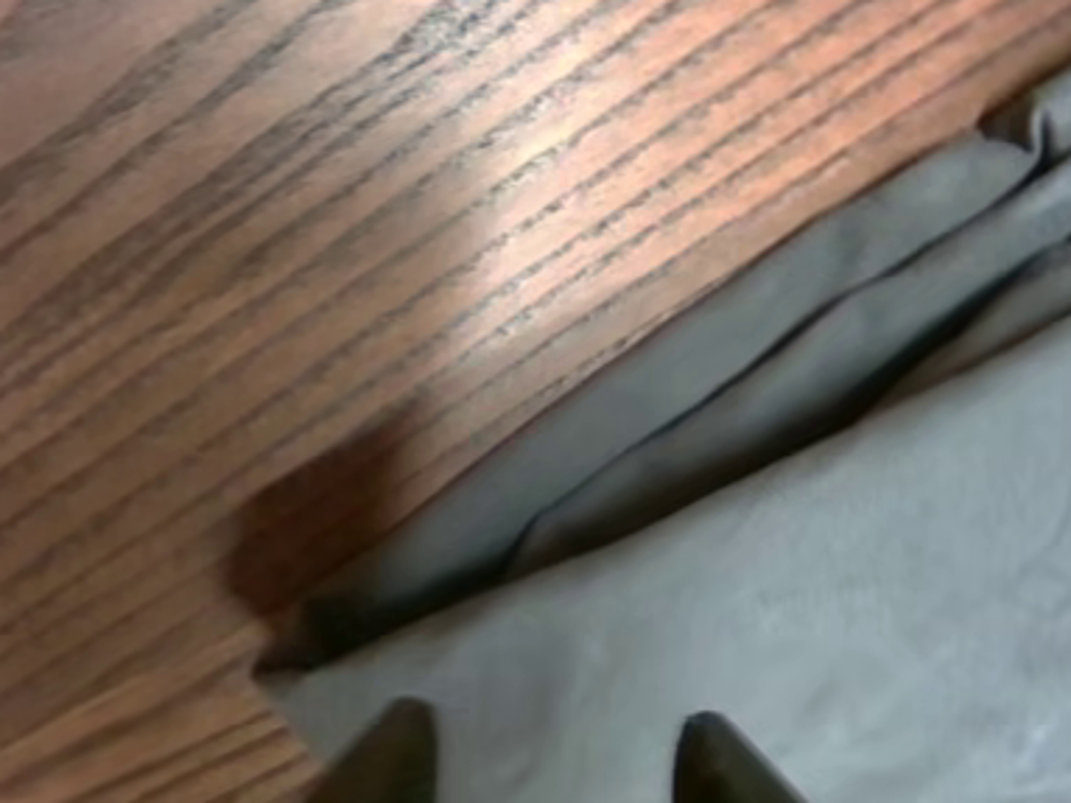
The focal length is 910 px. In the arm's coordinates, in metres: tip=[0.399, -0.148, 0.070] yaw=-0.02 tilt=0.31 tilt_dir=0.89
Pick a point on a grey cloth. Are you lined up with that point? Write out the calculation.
Grey cloth: pixel (1058, 614)
Spot straight below the gripper: (478, 515)
Offset right in the image ≈ 0.134 m
Offset up in the image ≈ -0.032 m
Image right, in the arm's axes = (cos(yaw), sin(yaw)) = (cos(-0.02), sin(-0.02)) = (1.000, -0.020)
Image up, in the arm's axes = (-sin(yaw), cos(yaw)) = (0.020, 1.000)
Move = offset right × image right + offset up × image up = 0.134 × (1.000, -0.020) + (-0.032) × (0.020, 1.000) = (0.133, -0.035) m
Goal = tip + move = (0.399, -0.148) + (0.133, -0.035) = (0.532, -0.183) m
Length of the move = √(0.133² + (-0.035)²) = 0.138 m
Lined up (within 0.02 m)? 0.138 ≥ 0.02, so no
